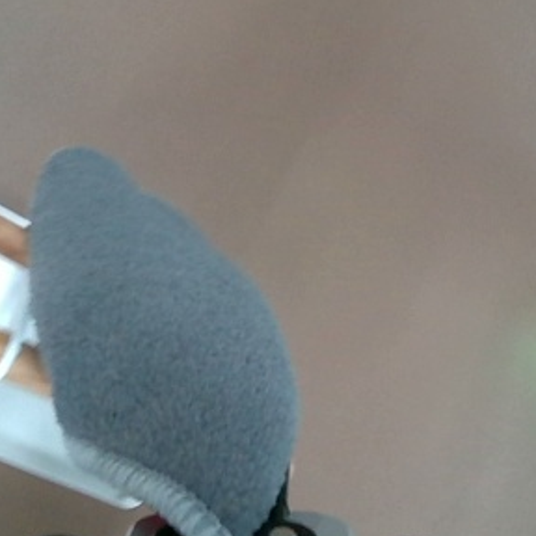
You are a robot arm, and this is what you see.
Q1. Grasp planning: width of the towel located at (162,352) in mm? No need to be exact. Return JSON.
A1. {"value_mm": 51}

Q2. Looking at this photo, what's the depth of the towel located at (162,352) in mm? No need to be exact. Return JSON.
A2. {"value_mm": 144}

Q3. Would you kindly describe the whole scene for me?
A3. A grey, fuzzy fabric item with a pale edge is in the foreground, in front of a plain, blurry brownish surface. At the left edge there are white and orange-brown shapes, partly hidden behind the fabric. Small dark and grey parts show at the bottom edge.

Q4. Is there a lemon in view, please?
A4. No, there isn't.

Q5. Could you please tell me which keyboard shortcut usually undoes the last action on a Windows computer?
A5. Ctrl+Z

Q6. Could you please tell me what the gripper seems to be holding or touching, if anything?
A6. It appears to be holding a soft, grey, fuzzy piece of fabric with a lighter edge.

